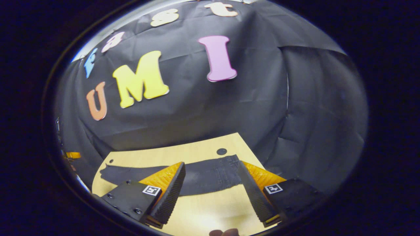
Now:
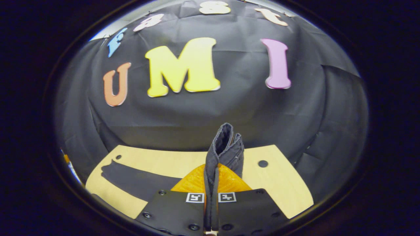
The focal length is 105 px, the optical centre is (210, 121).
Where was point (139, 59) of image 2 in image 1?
[110, 78]
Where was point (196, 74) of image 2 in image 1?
[150, 84]
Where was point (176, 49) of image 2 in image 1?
[133, 66]
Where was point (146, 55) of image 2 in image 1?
[113, 75]
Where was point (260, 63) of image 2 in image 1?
[200, 62]
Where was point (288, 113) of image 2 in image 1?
[242, 101]
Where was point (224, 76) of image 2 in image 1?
[171, 81]
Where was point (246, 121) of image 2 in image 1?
[199, 115]
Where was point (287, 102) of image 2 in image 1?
[240, 90]
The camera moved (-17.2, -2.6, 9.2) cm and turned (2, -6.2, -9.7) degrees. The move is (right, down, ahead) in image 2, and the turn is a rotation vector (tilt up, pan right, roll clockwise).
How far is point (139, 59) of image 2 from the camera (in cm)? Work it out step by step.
Match in image 1: (110, 78)
Lens distortion: too large to triangulate
Depth by eye ≈ 37.8 cm
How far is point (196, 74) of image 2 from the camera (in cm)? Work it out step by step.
Match in image 1: (150, 84)
Lens distortion: too large to triangulate
Depth by eye ≈ 41.3 cm
